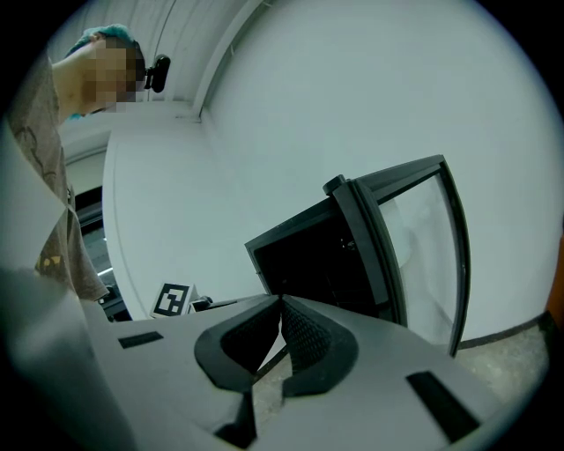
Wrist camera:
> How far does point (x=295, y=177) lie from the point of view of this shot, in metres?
About 0.682 metres
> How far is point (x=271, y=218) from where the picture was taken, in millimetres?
About 875 millimetres
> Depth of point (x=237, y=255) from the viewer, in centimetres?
About 97.5 centimetres
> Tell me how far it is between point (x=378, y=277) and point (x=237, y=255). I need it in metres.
About 0.968 metres
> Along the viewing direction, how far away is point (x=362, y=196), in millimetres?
About 132 millimetres
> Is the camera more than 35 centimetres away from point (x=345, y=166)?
Yes
